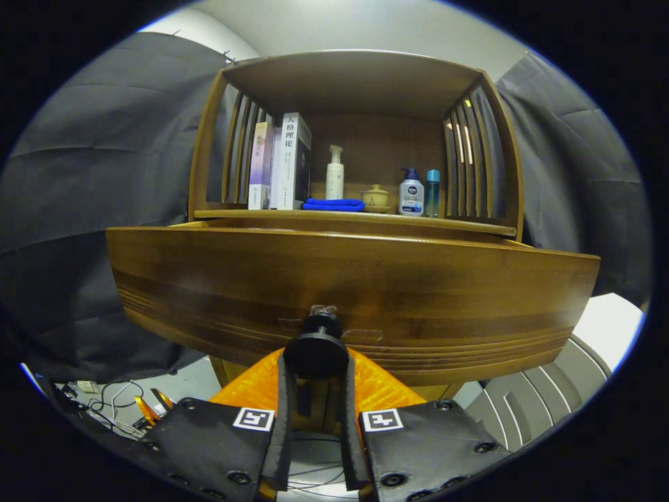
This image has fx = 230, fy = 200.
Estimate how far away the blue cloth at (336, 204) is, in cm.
50.5
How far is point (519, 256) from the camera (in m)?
0.116
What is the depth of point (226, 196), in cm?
45.2
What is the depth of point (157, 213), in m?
0.734
